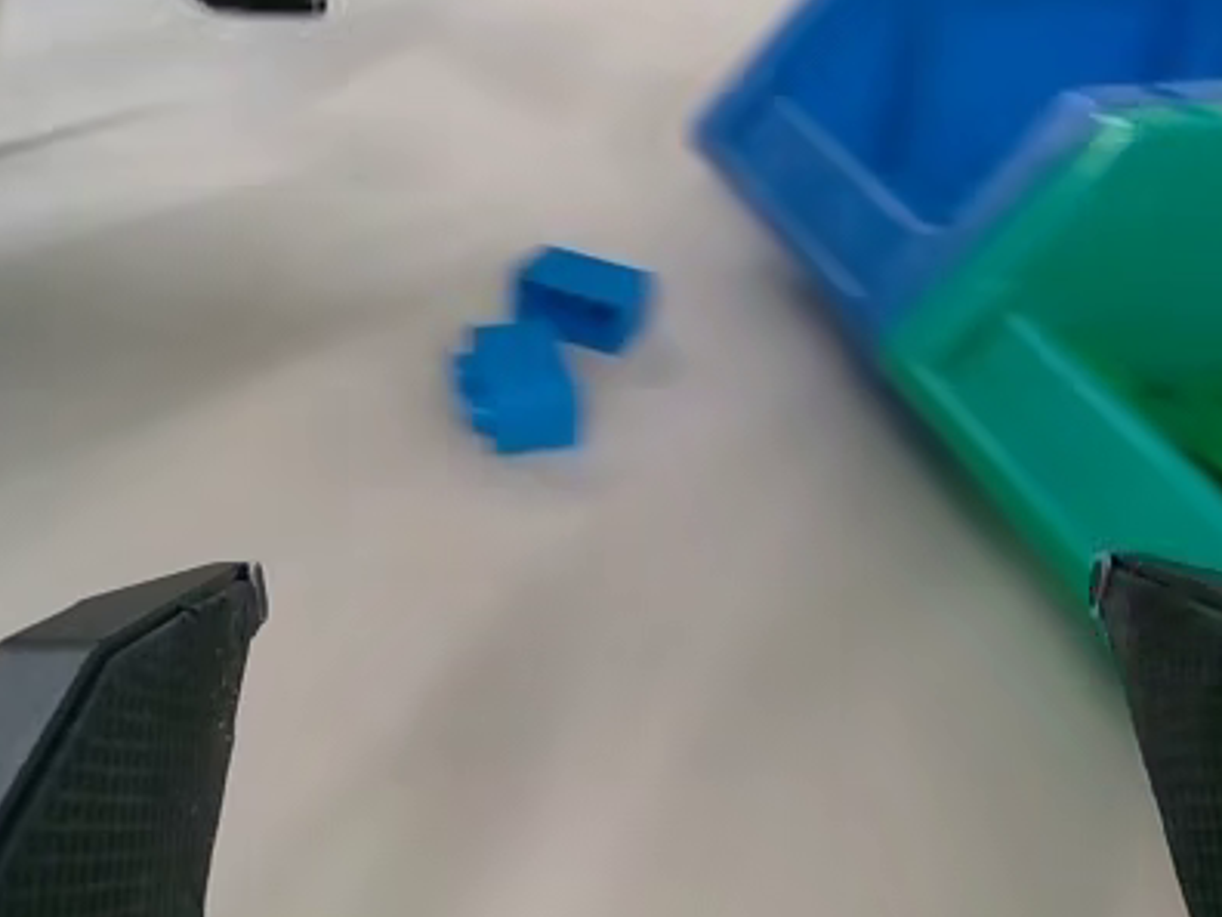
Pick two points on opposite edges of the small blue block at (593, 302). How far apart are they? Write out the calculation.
True span: about 3.2 cm
Edges: (516, 281), (643, 317)
Span in pixels = sqrt((643 - 516)^2 + (317 - 281)^2) = 132 px
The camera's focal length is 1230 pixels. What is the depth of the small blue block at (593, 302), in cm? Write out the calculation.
Distance = focal length * true span / span in pixels = 1230 * 3.2 / 132 = 29.8 cm
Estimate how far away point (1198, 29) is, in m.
0.35
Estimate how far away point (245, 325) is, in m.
0.30
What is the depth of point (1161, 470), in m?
0.20
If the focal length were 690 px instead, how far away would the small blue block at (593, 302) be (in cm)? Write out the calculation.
Distance = focal length * true span / span in pixels = 690 * 3.2 / 132 = 16.7 cm
